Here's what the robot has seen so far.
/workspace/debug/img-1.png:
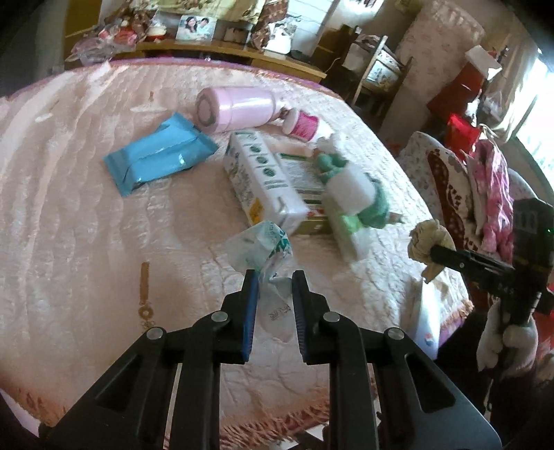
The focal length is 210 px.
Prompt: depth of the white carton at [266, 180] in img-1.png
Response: About 7.1 in

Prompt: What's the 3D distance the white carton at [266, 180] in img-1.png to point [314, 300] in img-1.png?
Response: About 4.7 in

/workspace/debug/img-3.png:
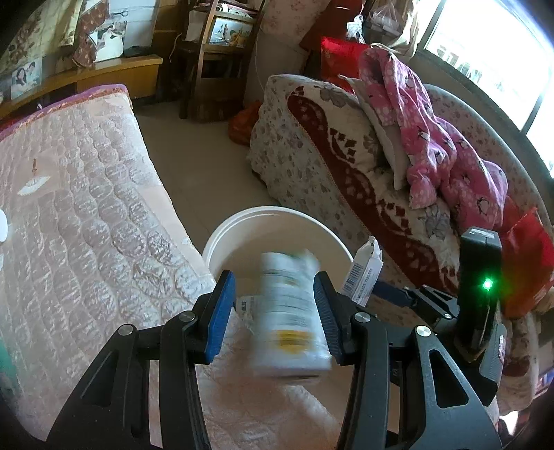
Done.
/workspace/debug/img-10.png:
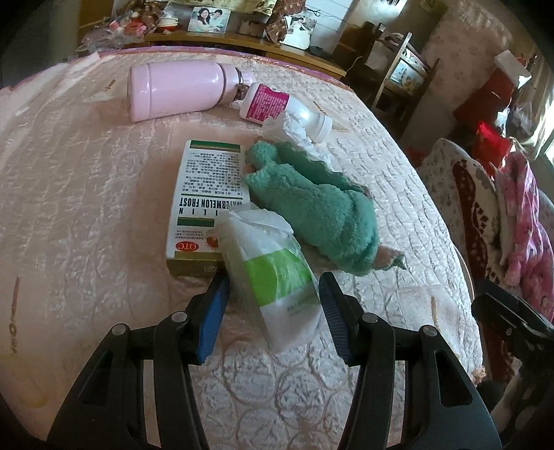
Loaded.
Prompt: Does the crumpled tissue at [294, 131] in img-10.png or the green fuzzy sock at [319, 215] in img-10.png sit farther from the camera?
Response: The crumpled tissue

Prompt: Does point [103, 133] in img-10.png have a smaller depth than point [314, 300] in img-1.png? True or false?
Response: False

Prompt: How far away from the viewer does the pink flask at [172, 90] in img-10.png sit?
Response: About 6.6 in

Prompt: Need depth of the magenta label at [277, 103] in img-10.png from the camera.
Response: About 8.2 in

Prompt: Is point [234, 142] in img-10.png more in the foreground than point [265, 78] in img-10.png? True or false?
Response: True

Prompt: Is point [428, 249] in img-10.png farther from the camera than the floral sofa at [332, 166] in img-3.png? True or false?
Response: False

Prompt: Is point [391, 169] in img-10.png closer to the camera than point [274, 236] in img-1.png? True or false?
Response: False

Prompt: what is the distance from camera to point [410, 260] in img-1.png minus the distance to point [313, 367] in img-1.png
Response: About 4.7 in

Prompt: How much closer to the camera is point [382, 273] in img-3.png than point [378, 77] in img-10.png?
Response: 17.1 in

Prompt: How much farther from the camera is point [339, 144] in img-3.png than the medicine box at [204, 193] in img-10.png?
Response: 17.0 in

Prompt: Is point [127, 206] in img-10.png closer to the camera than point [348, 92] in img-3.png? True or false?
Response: True

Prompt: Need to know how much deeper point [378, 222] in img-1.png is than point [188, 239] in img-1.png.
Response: About 2.7 in

